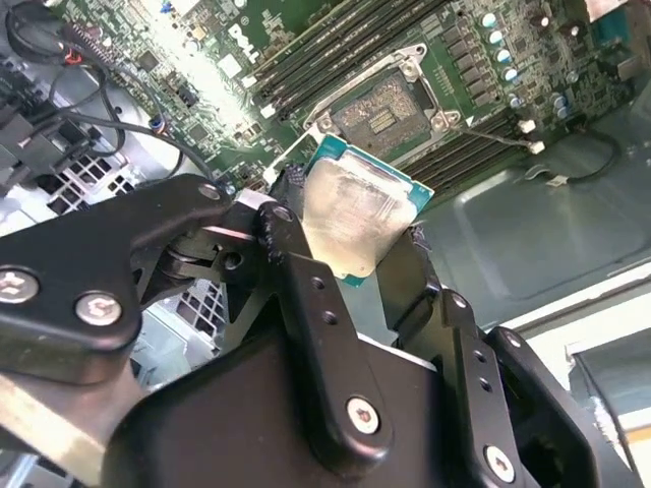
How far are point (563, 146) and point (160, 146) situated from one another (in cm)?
31.9

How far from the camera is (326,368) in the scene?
0.07m

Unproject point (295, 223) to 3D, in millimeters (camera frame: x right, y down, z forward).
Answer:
(-8, -5, 111)

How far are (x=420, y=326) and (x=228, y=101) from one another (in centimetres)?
24.4

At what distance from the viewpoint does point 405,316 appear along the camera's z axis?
12.9 centimetres

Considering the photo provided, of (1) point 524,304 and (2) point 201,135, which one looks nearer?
(1) point 524,304

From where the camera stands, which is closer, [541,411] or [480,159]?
[541,411]

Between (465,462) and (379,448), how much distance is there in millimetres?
17

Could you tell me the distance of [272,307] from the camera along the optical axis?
0.09 meters

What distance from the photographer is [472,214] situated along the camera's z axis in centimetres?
31.7

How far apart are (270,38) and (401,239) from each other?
0.20 m

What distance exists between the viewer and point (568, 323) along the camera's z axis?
21.5 cm

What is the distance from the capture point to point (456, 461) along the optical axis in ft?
0.22

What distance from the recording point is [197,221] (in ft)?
0.31

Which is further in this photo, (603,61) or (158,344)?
(158,344)

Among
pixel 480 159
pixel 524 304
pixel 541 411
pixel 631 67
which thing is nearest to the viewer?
pixel 541 411

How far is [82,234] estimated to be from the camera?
71 millimetres

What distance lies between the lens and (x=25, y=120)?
233 millimetres

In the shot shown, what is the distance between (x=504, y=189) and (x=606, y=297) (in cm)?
13.3

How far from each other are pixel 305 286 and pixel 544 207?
25.2 cm

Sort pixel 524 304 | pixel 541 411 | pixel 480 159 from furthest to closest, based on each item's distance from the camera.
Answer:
pixel 480 159, pixel 524 304, pixel 541 411

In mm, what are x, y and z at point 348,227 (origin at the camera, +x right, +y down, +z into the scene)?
(9, -5, 148)

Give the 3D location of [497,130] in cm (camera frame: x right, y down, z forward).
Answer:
(13.2, -8.5, 30.5)
